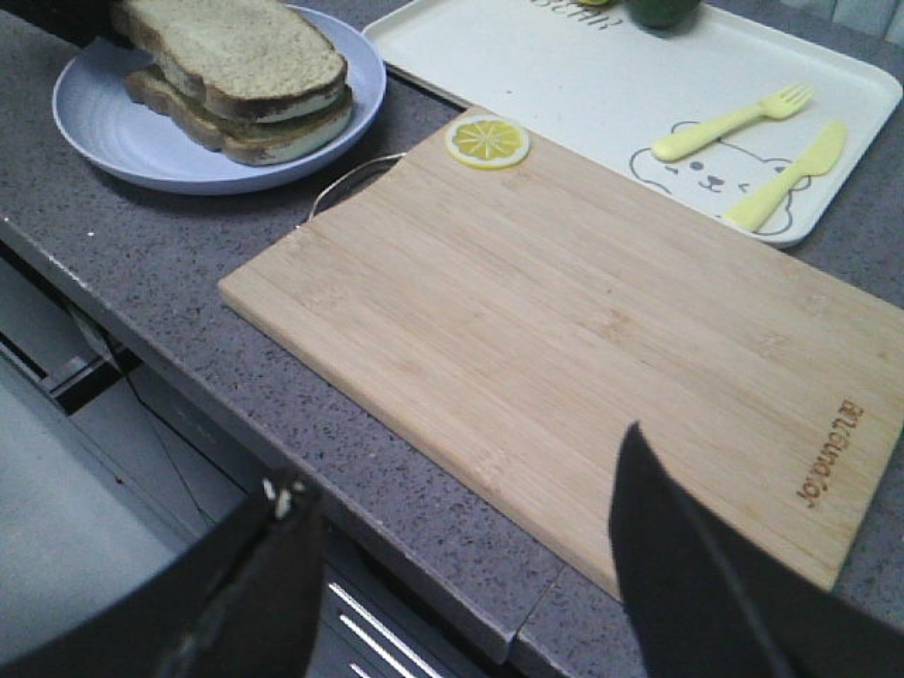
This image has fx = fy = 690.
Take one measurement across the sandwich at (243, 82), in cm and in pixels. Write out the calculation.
Real size ≈ 16.1 cm
Edges: (126, 82), (345, 82)
Apparent size = 345 - 126 = 219 px
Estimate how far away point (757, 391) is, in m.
0.354
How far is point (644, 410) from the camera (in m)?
0.344
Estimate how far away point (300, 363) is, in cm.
37.3
